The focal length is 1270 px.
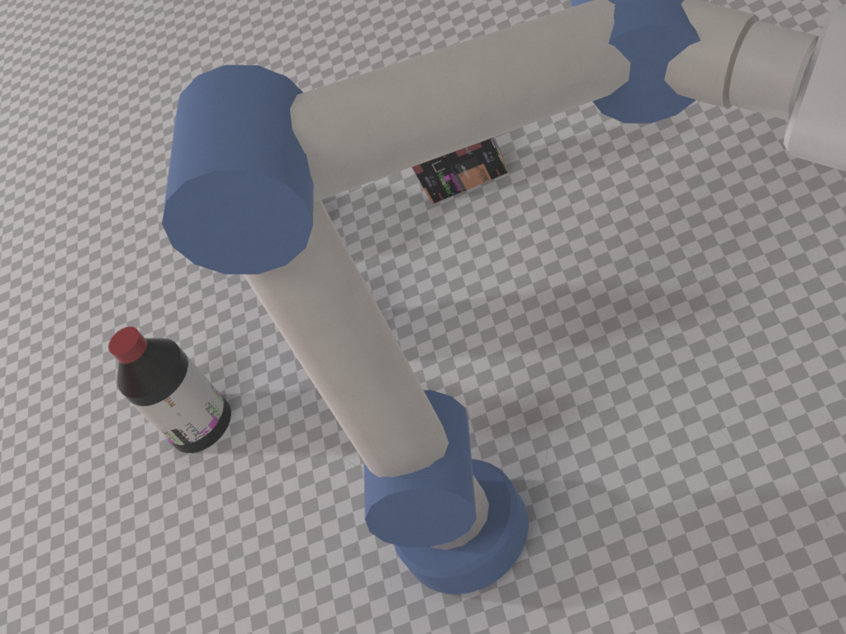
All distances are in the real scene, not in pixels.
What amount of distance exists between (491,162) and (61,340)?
0.490m

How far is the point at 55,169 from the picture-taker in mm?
1536

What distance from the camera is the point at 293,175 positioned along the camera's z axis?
0.660 meters

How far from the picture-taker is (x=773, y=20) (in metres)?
1.219

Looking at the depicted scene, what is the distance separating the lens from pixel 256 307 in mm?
1250

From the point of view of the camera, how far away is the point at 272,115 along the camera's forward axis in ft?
2.215

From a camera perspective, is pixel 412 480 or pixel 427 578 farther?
pixel 427 578

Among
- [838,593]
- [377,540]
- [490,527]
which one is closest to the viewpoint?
[838,593]

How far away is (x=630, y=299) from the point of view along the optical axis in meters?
1.078

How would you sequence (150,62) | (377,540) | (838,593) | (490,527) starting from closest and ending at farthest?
(838,593)
(490,527)
(377,540)
(150,62)

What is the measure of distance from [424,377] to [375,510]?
0.802 feet

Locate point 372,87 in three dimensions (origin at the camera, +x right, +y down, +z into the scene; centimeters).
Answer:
(-2.8, -12.8, 71.0)

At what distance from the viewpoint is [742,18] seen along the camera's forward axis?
77.8 centimetres

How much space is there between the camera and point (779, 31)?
30.40 inches

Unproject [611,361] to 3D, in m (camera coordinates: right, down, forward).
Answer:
(0.155, 0.037, 1.045)

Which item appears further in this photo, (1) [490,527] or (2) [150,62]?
(2) [150,62]

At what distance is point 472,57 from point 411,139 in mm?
66

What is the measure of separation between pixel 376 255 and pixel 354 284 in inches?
18.62

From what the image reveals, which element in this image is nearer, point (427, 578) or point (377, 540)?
point (427, 578)

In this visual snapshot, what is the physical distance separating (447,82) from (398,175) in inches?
22.26

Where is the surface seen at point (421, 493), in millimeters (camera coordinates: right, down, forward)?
(-1, 120, 870)

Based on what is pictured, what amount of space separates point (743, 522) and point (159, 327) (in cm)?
63.6

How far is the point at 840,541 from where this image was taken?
0.877 m
